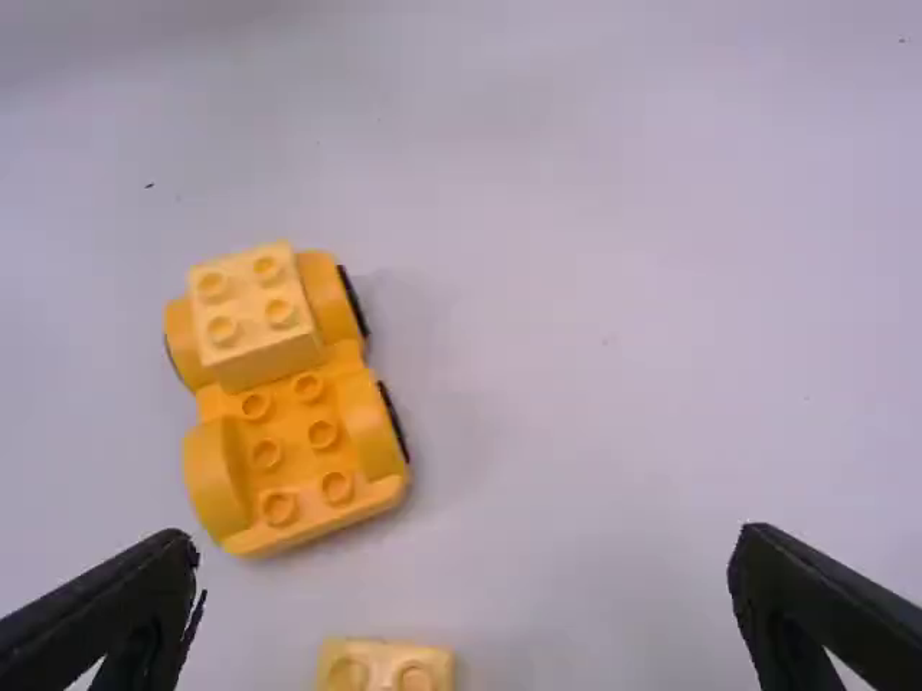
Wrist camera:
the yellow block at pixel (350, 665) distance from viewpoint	13.4 cm
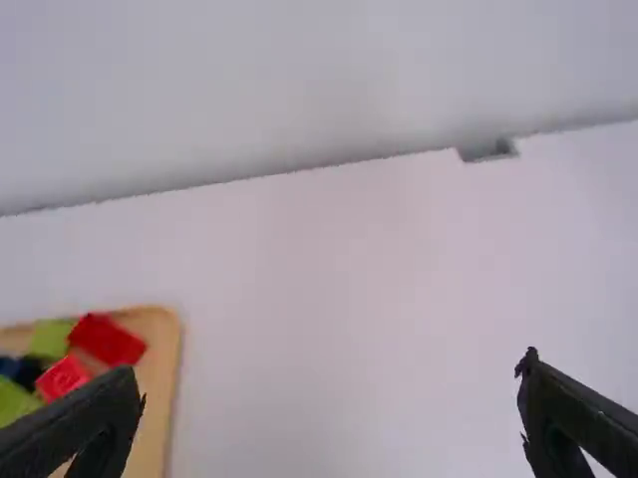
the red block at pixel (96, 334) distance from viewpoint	34.3 cm
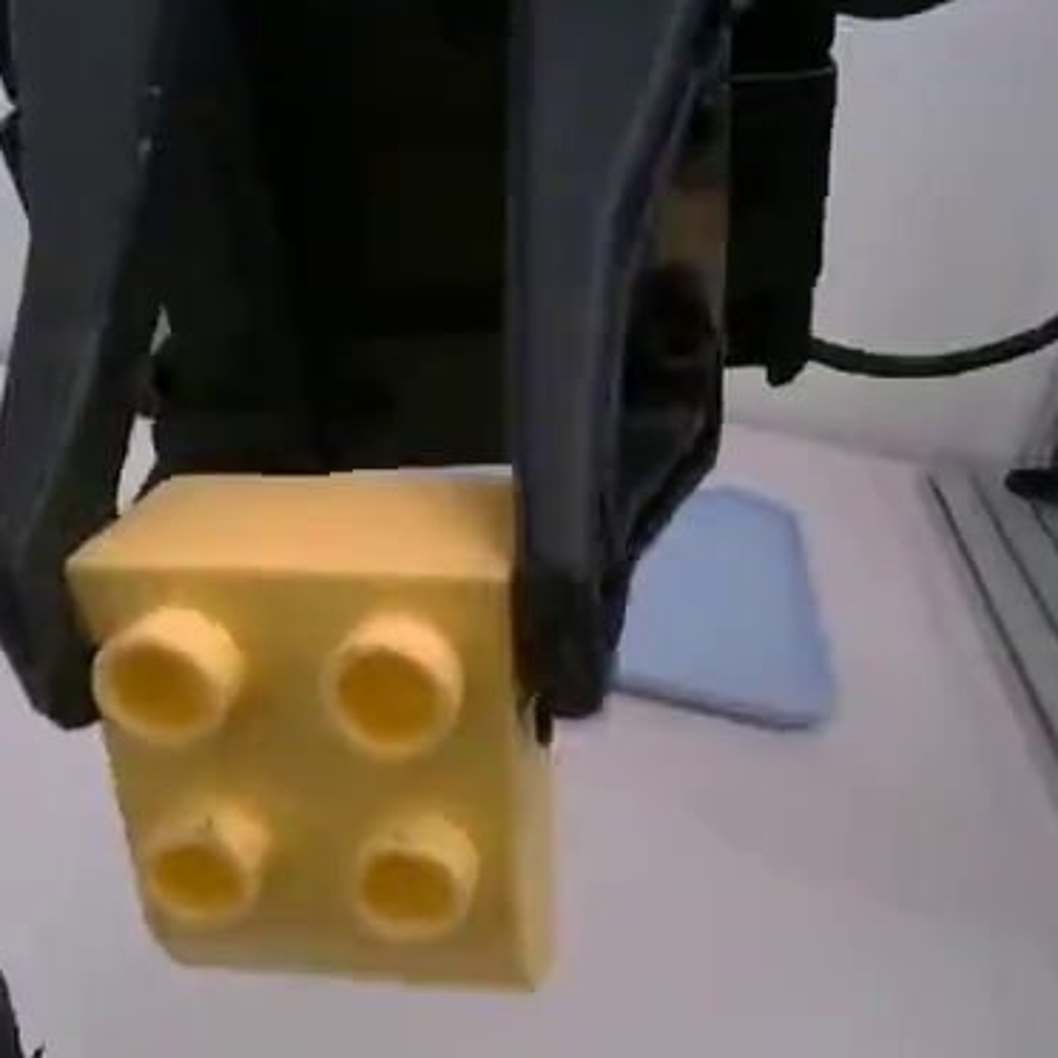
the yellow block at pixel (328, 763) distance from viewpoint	7.9 cm
